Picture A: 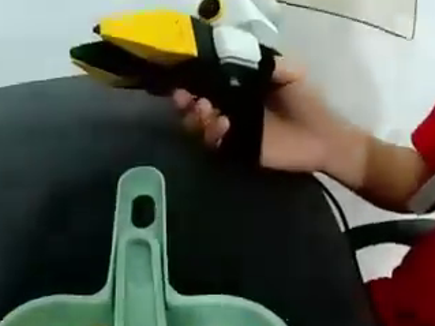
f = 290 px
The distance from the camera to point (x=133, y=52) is 0.12 metres.
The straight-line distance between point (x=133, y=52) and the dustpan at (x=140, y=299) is 0.11 metres.
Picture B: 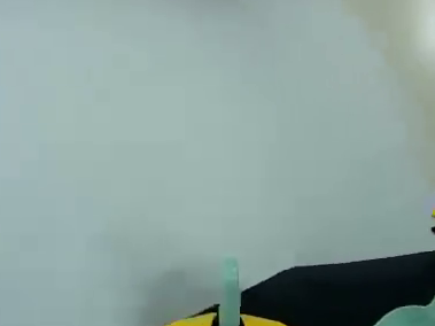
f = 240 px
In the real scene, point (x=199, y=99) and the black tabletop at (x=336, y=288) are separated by 0.66 metres, point to point.
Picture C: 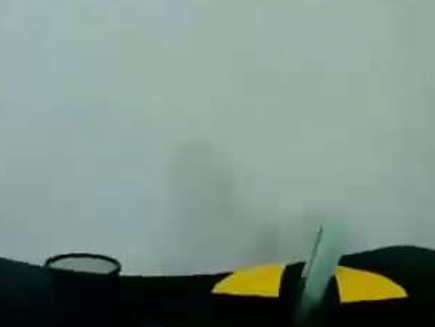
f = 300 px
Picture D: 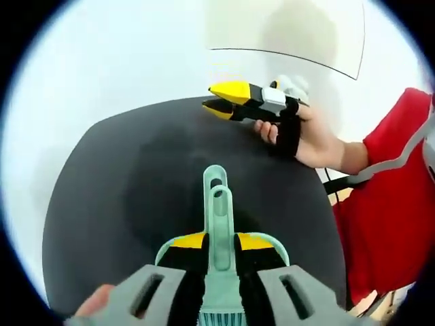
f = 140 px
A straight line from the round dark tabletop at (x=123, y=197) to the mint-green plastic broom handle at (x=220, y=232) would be 0.18 metres long.
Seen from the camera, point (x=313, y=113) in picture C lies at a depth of 0.61 metres.
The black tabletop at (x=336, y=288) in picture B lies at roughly 0.43 metres from the camera.
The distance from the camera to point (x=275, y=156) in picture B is 0.81 metres.
